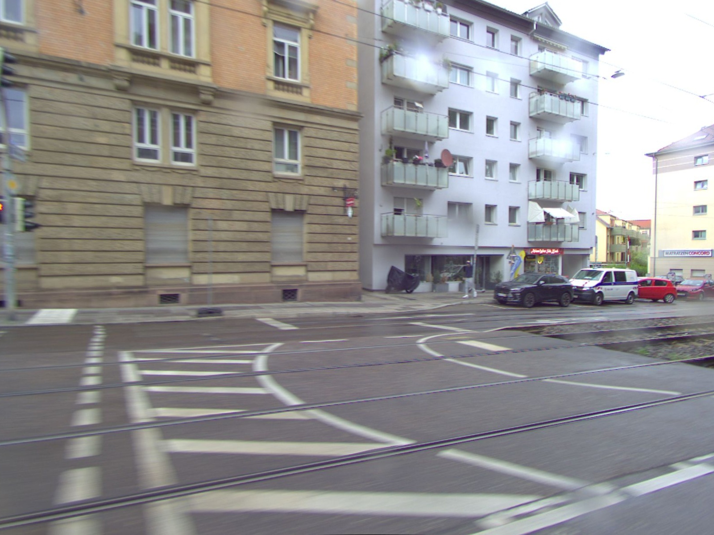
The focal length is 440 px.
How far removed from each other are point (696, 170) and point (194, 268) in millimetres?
56536

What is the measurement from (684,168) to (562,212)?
3169 cm

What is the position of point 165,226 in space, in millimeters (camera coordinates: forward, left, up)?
(16198, 6896, 1411)

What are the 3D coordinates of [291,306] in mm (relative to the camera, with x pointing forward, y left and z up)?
(15582, 2296, -1340)

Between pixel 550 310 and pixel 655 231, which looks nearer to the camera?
pixel 550 310

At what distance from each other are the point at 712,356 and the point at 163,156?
658 inches

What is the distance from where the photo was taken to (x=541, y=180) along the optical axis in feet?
93.1

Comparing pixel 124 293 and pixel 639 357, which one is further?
pixel 124 293

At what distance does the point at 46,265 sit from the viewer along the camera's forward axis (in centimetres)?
1435

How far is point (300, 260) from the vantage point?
18.4 metres

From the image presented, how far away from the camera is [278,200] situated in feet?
58.4

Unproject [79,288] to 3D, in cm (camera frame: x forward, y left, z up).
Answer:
(1469, 902, -66)

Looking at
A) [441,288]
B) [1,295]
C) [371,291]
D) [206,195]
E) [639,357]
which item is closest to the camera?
[639,357]

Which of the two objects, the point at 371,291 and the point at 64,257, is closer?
the point at 64,257

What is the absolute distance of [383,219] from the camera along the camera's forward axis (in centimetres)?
2386

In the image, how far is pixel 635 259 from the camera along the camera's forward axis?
6623 centimetres

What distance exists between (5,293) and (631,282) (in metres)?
28.8

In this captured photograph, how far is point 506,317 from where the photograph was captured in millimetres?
13905

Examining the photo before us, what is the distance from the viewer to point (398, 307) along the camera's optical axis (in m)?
16.9

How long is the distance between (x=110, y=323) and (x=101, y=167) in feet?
18.6

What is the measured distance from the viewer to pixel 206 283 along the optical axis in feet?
54.2

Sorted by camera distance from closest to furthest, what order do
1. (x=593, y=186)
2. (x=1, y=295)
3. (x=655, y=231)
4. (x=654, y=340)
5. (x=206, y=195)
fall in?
(x=654, y=340), (x=1, y=295), (x=206, y=195), (x=593, y=186), (x=655, y=231)

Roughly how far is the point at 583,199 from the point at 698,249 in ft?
91.9
